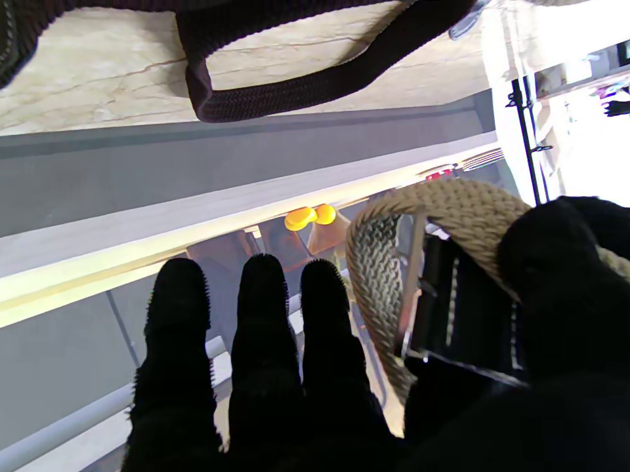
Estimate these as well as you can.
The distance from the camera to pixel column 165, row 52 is 9.6 inches.
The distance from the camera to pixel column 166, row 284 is 4.4 inches.
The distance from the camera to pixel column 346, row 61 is 14.1 inches.
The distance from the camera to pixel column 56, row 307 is 12.5 inches.
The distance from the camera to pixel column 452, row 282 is 3.7 inches.
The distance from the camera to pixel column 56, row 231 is 13.0 inches.
